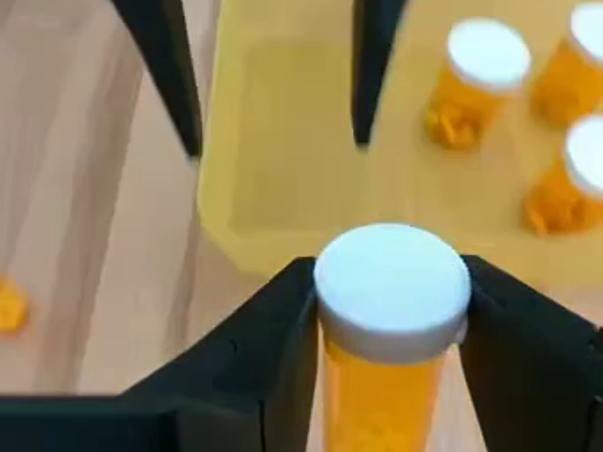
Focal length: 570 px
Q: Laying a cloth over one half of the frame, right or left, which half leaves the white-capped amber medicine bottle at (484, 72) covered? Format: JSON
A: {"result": "right"}
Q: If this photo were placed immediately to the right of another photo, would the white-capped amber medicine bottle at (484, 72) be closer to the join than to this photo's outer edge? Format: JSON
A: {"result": "no"}
